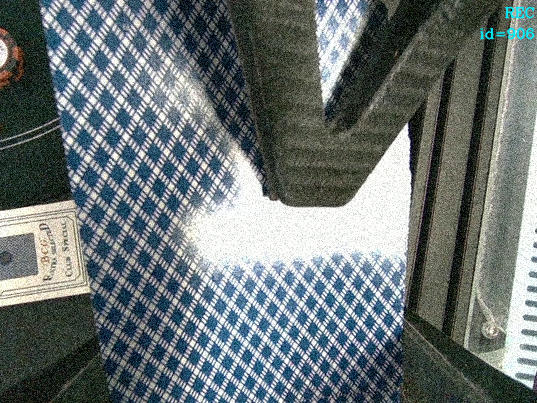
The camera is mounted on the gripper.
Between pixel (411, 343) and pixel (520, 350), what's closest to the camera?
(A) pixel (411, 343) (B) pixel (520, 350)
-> (A) pixel (411, 343)
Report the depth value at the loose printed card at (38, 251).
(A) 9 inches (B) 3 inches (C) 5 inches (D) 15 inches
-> (A) 9 inches
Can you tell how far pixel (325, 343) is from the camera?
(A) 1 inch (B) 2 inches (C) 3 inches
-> (C) 3 inches
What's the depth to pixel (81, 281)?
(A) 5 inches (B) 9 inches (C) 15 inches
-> (B) 9 inches
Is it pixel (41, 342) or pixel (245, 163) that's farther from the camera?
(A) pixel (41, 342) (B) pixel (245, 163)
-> (A) pixel (41, 342)
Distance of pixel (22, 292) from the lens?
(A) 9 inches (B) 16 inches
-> (A) 9 inches
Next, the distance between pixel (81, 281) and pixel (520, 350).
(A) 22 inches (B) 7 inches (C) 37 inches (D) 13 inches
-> (D) 13 inches
